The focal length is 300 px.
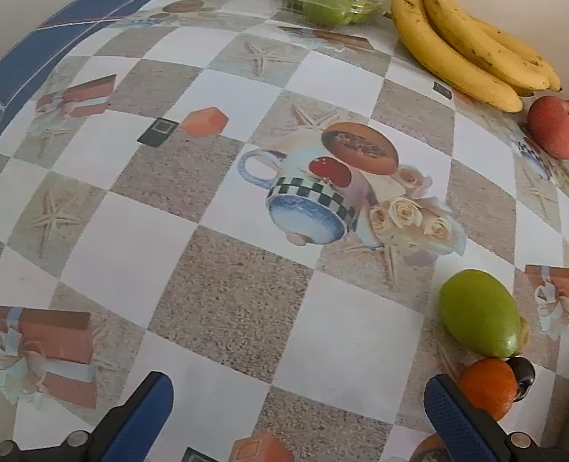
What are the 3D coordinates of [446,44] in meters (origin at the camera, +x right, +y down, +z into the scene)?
(0.151, -0.192, 0.227)

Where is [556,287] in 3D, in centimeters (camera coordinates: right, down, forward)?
(21.5, 3.2, 16.5)

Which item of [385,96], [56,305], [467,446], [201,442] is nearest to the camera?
[467,446]

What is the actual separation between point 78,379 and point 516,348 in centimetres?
23.2

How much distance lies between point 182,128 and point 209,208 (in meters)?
0.067

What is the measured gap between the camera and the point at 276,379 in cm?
12.8

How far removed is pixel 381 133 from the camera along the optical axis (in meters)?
0.199

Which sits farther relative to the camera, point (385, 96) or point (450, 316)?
point (385, 96)

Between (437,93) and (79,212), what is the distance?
295mm

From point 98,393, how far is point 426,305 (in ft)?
0.596

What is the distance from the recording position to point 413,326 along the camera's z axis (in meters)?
0.145

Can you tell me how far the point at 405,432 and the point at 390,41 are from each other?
353 mm

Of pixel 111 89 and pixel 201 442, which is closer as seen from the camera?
pixel 201 442

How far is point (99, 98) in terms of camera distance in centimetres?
19.8

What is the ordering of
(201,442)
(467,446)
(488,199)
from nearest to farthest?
(467,446)
(201,442)
(488,199)

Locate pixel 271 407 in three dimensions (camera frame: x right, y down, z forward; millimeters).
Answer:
(-7, 80, 122)

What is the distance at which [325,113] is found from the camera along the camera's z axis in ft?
0.663

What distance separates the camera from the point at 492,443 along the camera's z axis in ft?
0.172

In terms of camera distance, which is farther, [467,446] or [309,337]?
[309,337]

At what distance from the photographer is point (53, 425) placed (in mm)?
102

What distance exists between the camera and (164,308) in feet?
0.453

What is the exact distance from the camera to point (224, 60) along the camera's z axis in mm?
219

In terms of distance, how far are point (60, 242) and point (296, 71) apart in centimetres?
20.6
